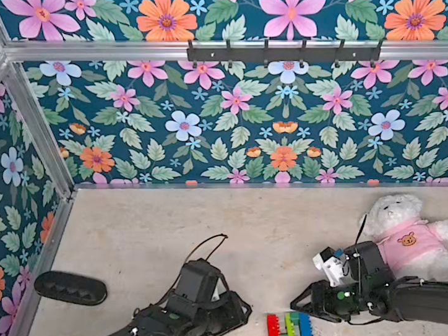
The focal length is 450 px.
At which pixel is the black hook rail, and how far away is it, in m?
(302, 54), 0.936 m
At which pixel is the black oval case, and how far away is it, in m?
(60, 286), 0.988 m
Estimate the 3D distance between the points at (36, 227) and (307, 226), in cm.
68.0
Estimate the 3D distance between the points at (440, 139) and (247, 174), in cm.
50.6
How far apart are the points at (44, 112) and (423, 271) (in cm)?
94.9
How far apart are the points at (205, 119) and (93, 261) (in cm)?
43.5
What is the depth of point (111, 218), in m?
1.161
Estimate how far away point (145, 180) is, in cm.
125.2
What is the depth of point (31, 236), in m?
1.112
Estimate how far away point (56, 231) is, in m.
1.189
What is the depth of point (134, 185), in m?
1.258
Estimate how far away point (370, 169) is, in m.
1.226
